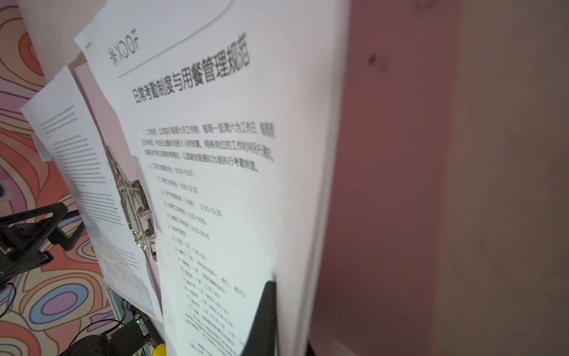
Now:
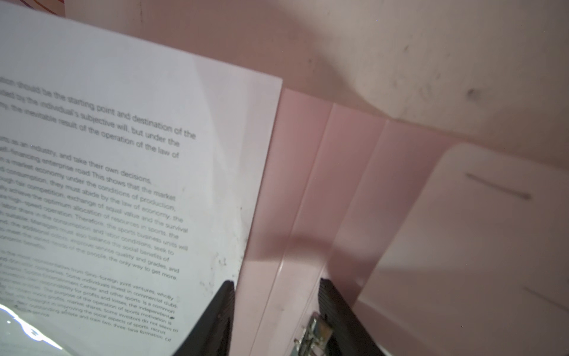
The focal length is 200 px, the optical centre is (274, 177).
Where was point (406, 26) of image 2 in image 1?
out of view
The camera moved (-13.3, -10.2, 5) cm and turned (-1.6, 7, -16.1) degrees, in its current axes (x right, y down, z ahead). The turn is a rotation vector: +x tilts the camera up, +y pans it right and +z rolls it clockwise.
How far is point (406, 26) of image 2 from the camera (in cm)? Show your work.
In image 1: out of view, so can't triangulate
Depth by eye ≈ 6.4 cm
